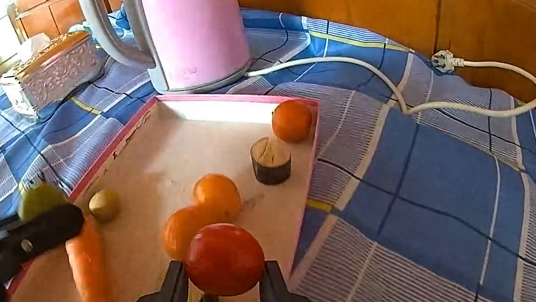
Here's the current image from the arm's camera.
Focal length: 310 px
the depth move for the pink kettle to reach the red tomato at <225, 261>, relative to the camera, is closer
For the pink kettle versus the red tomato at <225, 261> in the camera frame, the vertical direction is up.
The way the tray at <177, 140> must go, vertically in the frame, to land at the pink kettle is up.
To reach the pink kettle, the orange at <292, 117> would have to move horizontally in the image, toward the left.
